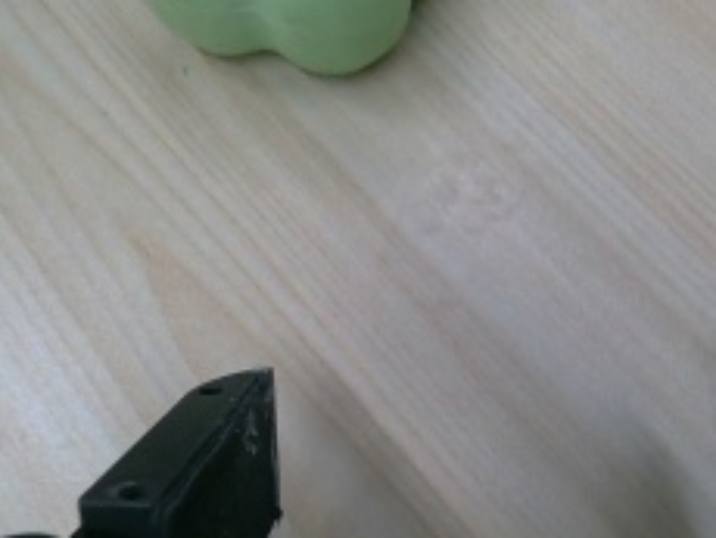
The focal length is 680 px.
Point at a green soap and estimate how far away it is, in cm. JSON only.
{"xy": [328, 26], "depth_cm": 11.6}
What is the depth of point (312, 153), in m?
0.132
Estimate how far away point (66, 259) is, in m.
0.127
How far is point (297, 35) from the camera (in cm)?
12.0
